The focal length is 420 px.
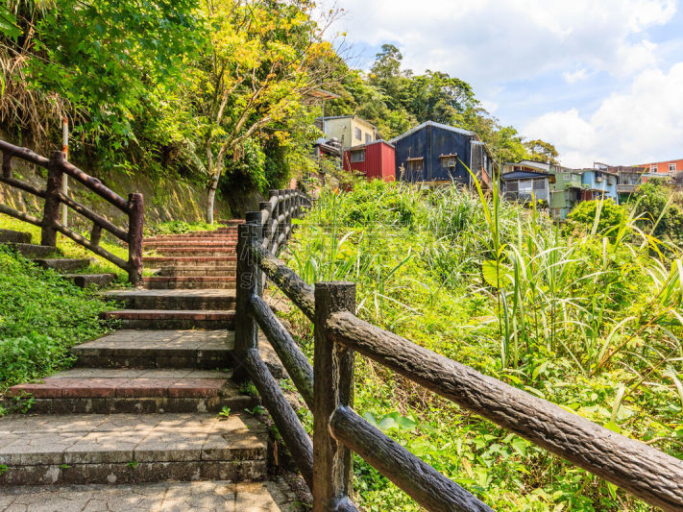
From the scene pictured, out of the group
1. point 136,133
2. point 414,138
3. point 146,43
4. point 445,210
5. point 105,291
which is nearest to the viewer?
point 146,43

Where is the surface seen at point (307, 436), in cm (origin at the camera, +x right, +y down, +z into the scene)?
(-16, 89, 209)

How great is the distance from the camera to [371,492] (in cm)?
211

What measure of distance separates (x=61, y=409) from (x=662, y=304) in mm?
3833

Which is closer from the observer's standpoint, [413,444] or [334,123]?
[413,444]

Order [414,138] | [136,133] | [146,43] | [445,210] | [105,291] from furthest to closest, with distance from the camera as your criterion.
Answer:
[414,138] → [136,133] → [445,210] → [105,291] → [146,43]

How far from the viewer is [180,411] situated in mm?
2726

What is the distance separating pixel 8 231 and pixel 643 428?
6.26 meters

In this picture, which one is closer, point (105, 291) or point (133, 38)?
point (133, 38)

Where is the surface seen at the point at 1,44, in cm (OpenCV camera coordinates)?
(-453, -282, 578)

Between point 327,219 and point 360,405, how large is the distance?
11.4ft

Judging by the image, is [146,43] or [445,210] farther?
[445,210]

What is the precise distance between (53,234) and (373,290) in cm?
393

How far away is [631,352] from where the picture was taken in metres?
2.69

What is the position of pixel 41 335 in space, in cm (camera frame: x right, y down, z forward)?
(-230, 61, 333)

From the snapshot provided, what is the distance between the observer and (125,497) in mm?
2092

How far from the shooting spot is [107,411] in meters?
2.72

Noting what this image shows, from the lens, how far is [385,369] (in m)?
3.30

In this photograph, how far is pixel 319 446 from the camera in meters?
1.71

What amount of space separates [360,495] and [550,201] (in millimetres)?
40662

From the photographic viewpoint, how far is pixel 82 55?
4164 millimetres

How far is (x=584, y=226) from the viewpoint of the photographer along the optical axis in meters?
3.70

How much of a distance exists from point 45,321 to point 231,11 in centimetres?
974
